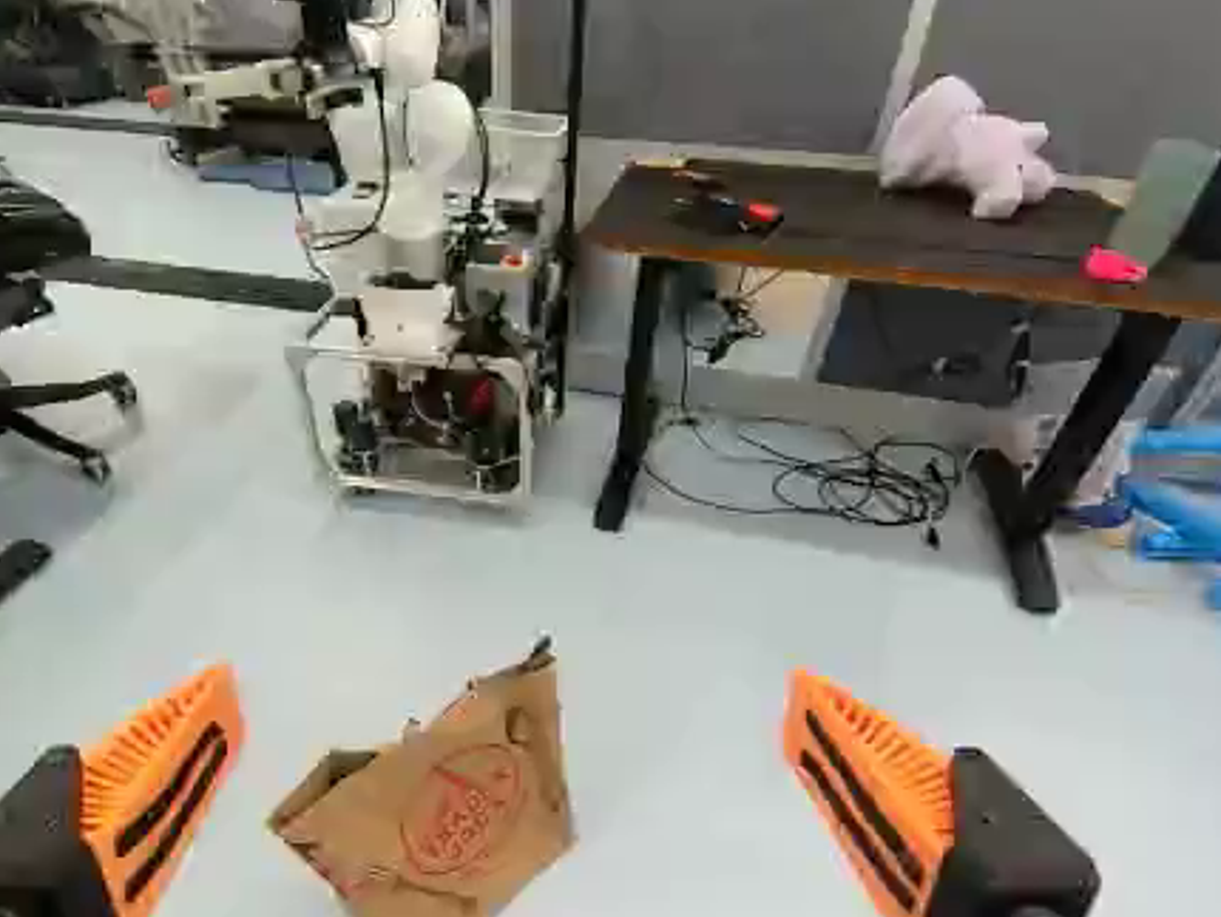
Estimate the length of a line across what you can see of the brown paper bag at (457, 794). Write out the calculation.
Real span ≈ 33.4 cm
Opposite edges: (342, 899), (558, 703)
Apparent span = sqrt((558 - 342)^2 + (899 - 703)^2) = 292 px
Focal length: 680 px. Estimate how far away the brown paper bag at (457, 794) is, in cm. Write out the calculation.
Depth = focal length * real span / apparent span = 680 * 33.4 / 292 = 77.8 cm
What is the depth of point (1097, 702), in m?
1.20
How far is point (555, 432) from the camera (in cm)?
183.9
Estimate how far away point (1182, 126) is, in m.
1.29
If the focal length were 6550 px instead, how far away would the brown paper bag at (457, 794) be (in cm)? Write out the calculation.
Depth = focal length * real span / apparent span = 6550 * 33.4 / 292 = 749.2 cm
